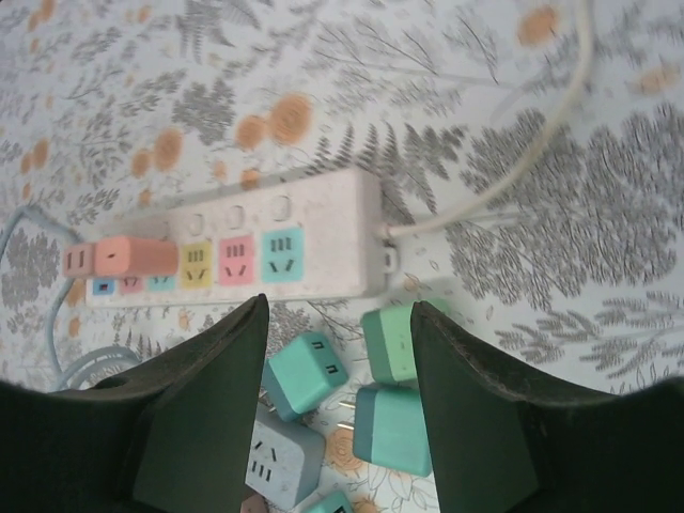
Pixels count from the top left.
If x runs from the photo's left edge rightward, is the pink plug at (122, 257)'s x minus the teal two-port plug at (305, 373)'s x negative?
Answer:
yes
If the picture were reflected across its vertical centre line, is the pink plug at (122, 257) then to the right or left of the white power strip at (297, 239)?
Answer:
right
